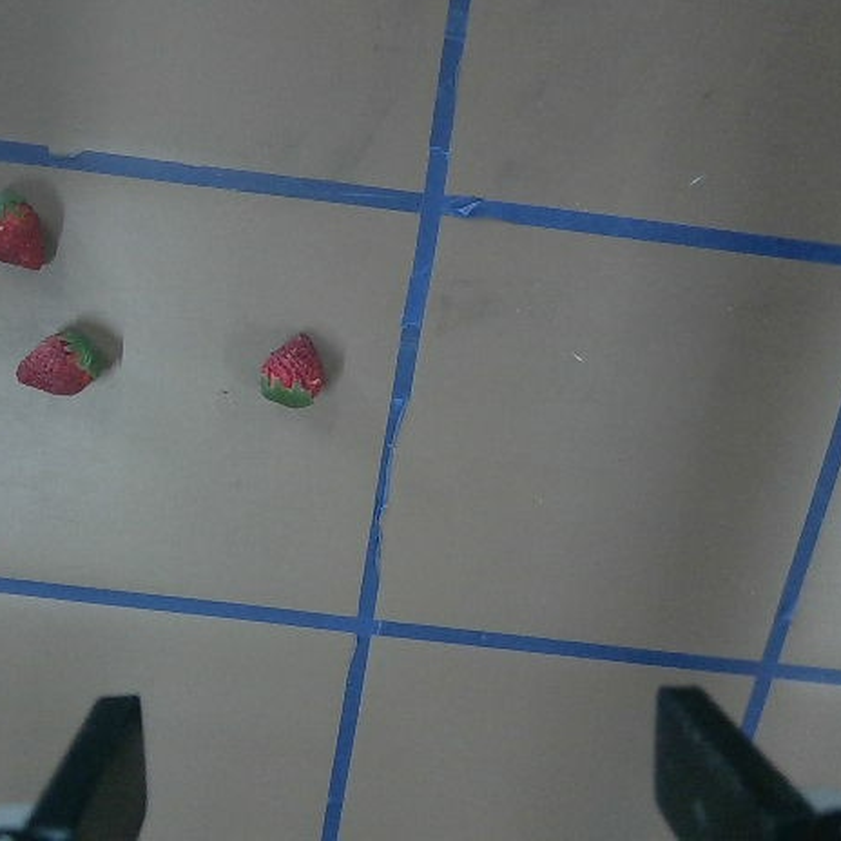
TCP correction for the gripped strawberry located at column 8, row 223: Left: 6.5 in / up: 4.7 in
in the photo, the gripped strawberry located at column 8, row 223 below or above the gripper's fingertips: Above
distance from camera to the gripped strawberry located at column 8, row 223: 15.3 in
